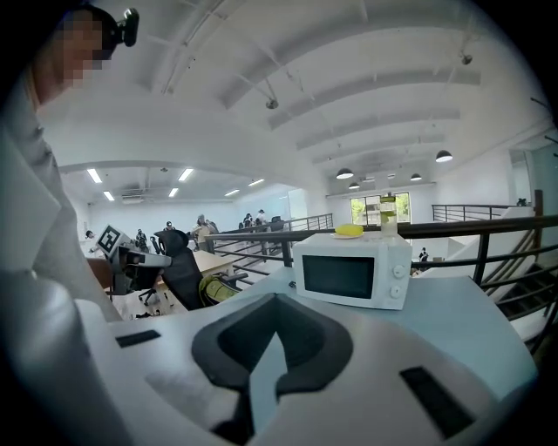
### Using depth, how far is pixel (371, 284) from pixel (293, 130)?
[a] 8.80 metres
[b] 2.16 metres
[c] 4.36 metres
c

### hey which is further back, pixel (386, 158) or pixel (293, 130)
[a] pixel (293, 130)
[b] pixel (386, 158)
b

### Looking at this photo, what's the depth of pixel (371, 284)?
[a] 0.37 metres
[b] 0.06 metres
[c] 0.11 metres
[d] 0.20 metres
a

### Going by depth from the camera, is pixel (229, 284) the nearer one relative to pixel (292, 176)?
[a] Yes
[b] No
a

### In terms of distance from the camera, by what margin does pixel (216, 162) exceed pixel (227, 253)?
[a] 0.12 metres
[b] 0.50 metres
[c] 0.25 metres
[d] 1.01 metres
b

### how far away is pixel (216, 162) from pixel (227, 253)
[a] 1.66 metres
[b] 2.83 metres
a

